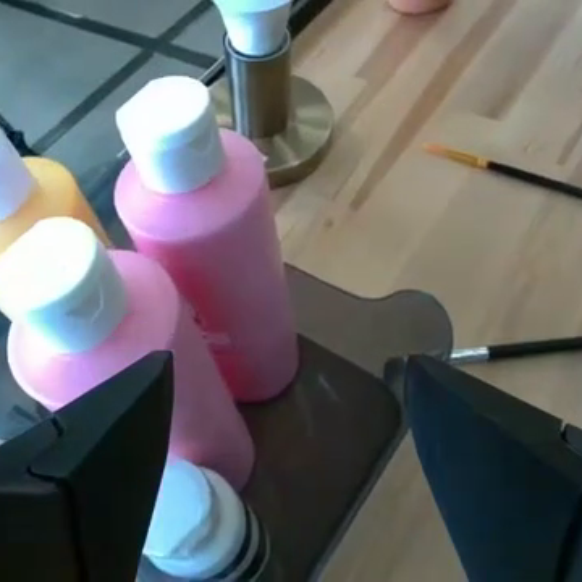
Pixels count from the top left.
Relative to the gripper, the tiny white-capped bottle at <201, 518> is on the left.
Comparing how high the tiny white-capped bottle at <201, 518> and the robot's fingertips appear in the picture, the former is lower.
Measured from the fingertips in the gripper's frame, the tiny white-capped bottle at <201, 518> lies 0.9 inches left, 2.0 inches down and 0.7 inches forward.
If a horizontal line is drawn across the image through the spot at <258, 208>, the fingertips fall below it.
